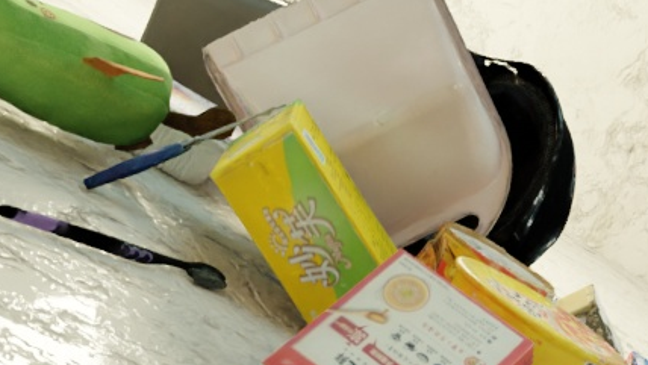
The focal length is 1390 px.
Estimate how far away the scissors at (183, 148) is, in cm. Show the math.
Opposite edges: (84, 185), (279, 110)
Physical size across the view ≈ 15.8 cm
Size in the image = sqrt((279 - 84)^2 + (185 - 110)^2) = 209 px
Depth = focal length * physical size / size in the image = 1390 * 15.8 / 209 = 105.1 cm
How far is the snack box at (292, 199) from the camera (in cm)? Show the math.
Opposite edges: (249, 127), (353, 287)
Physical size across the view ≈ 14.3 cm
Size in the image = sqrt((353 - 249)^2 + (287 - 127)^2) = 191 px
Depth = focal length * physical size / size in the image = 1390 * 14.3 / 191 = 104.1 cm
